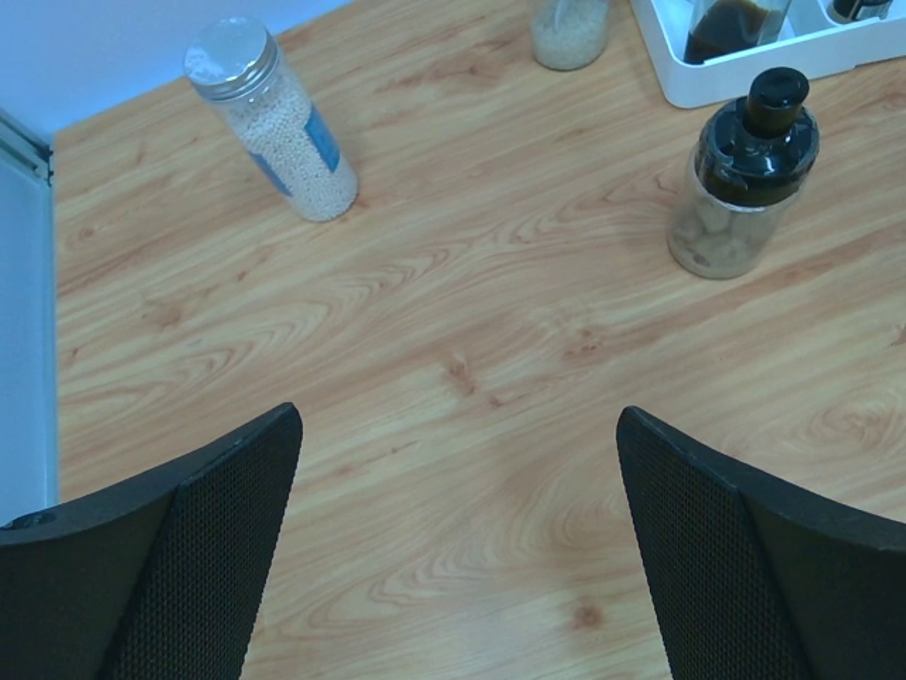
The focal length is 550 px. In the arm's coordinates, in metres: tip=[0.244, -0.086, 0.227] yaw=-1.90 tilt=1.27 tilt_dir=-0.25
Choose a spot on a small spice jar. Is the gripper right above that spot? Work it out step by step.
Small spice jar: pixel (568, 27)
Where the gripper would land: (537, 509)
Offset right in the image ≈ 0.045 m
Offset up in the image ≈ 0.360 m
Image right, in the arm's axes = (cos(yaw), sin(yaw)) = (cos(-1.90), sin(-1.90)) = (-0.323, -0.946)
Image up, in the arm's axes = (-sin(yaw), cos(yaw)) = (0.946, -0.323)
Move = offset right × image right + offset up × image up = 0.045 × (-0.323, -0.946) + 0.360 × (0.946, -0.323) = (0.326, -0.159) m
New position = tip + move = (0.244, -0.086) + (0.326, -0.159) = (0.570, -0.245) m
Distance to move = √(0.326² + (-0.159)²) = 0.363 m
Lined up (within 0.02 m)? 0.363 ≥ 0.02, so no
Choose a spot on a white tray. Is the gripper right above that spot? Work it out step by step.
White tray: pixel (816, 46)
Where the gripper would land: (537, 509)
Offset right in the image ≈ 0.212 m
Offset up in the image ≈ 0.305 m
Image right, in the arm's axes = (cos(yaw), sin(yaw)) = (cos(-1.90), sin(-1.90)) = (-0.323, -0.946)
Image up, in the arm's axes = (-sin(yaw), cos(yaw)) = (0.946, -0.323)
Move = offset right × image right + offset up × image up = 0.212 × (-0.323, -0.946) + 0.305 × (0.946, -0.323) = (0.220, -0.299) m
New position = tip + move = (0.244, -0.086) + (0.220, -0.299) = (0.464, -0.385) m
Distance to move = √(0.220² + (-0.299)²) = 0.371 m
Lined up (within 0.02 m)? 0.371 ≥ 0.02, so no
